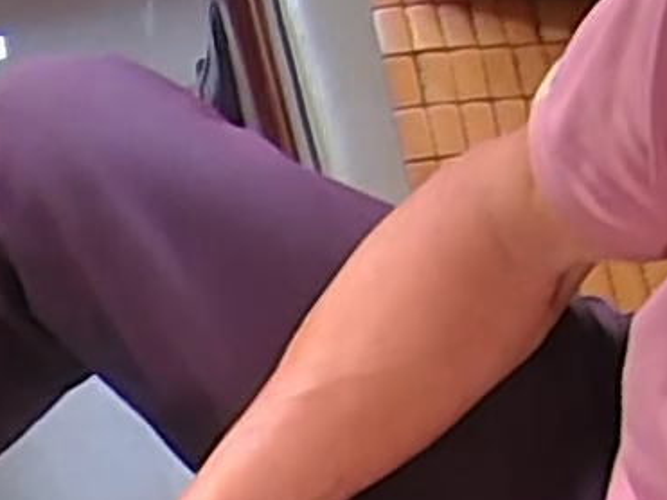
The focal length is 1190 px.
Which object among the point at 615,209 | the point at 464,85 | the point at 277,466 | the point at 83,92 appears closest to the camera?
the point at 615,209

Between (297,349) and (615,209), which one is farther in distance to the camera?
(297,349)

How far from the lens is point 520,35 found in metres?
0.798

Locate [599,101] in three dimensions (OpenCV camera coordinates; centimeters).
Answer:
(9.4, -5.2, 42.7)

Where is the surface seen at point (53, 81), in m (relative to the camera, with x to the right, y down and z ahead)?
(-0.138, -0.083, 0.581)

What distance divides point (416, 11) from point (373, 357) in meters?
0.341

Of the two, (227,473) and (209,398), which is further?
(209,398)

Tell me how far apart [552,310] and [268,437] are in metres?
0.144

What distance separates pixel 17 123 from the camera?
574 mm

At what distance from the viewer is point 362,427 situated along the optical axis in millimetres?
524

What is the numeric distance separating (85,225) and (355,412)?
0.154 m

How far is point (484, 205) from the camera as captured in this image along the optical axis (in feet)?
1.737

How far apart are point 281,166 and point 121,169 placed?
0.095m

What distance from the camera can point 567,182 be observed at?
45.7 centimetres

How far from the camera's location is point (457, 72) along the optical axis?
78.9 centimetres

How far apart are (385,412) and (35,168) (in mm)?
202

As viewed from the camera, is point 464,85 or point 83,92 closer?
point 83,92

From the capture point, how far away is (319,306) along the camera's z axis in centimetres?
55.7

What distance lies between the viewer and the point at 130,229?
55.7 cm

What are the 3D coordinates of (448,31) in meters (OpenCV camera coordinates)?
(0.076, -0.145, 0.798)

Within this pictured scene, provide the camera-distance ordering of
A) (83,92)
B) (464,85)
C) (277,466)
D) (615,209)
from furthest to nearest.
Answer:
(464,85)
(83,92)
(277,466)
(615,209)

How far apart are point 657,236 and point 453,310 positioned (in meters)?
0.114

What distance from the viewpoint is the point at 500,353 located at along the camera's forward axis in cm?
54.6
